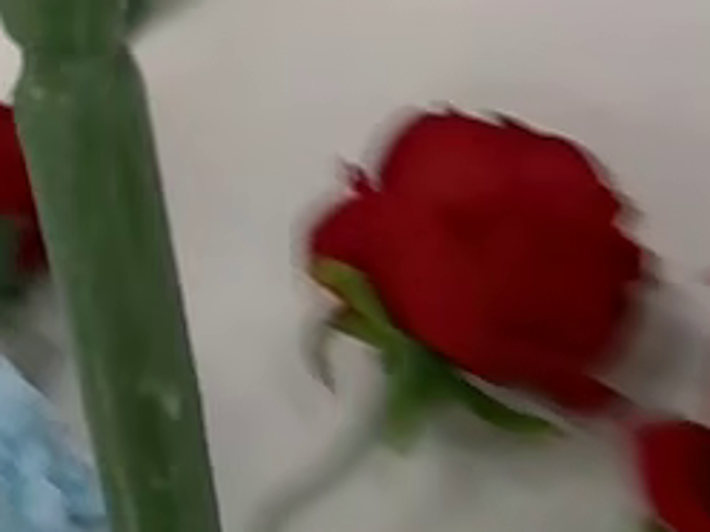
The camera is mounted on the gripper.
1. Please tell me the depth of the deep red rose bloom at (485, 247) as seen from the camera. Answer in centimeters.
26.8cm.
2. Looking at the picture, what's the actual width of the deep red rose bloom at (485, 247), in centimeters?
I'd put it at 7.2cm.
